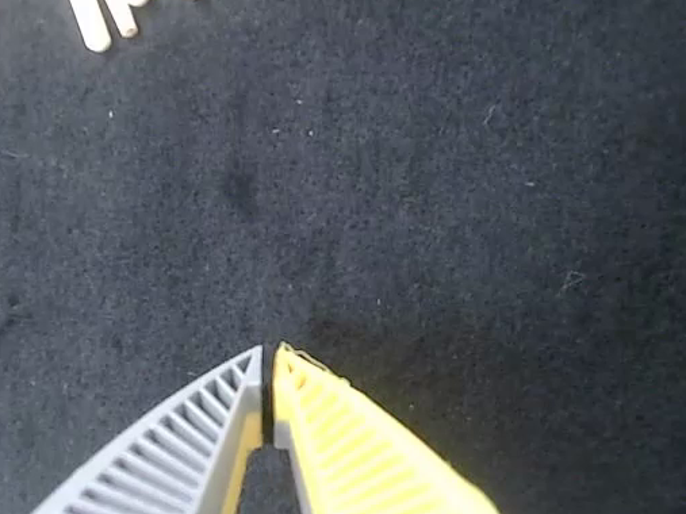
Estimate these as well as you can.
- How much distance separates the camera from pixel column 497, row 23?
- 15.2cm
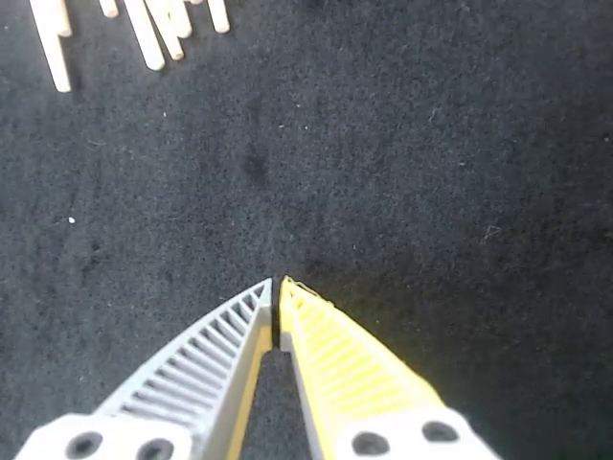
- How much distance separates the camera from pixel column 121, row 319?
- 15.9cm
